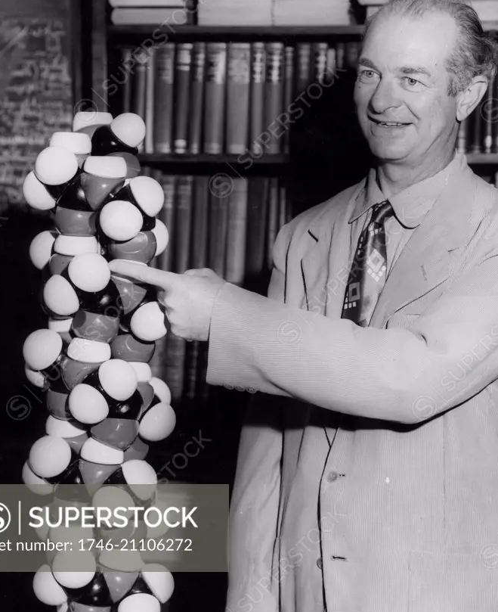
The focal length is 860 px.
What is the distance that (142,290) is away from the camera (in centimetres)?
124

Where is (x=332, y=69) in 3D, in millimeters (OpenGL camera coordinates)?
(202, 573, -2059)

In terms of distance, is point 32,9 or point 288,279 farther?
point 32,9

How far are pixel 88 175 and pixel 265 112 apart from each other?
0.95m

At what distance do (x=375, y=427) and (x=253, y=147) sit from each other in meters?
0.95

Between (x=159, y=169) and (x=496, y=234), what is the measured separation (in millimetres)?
1109

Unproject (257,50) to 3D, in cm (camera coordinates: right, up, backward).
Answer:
(2, 63, -208)

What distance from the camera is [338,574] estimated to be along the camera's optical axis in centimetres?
137

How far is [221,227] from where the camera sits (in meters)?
2.15

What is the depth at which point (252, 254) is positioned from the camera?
2.14 m

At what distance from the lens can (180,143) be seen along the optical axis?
212 cm

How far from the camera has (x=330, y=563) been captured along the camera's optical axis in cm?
137

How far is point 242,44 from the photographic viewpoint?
2080 millimetres

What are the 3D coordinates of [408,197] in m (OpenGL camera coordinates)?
(0.28, 0.19, -1.48)

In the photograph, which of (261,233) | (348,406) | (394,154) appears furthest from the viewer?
(261,233)

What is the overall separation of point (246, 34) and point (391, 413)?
1.20 m

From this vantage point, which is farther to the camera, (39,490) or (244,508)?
(244,508)

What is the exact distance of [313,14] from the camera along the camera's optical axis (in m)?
2.06

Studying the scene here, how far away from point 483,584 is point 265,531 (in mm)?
380

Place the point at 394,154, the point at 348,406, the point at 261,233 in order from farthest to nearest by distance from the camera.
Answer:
1. the point at 261,233
2. the point at 394,154
3. the point at 348,406

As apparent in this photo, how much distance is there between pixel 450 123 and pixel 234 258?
798 millimetres

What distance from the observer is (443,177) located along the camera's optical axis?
1.48 m

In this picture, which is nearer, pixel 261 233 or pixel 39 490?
pixel 39 490
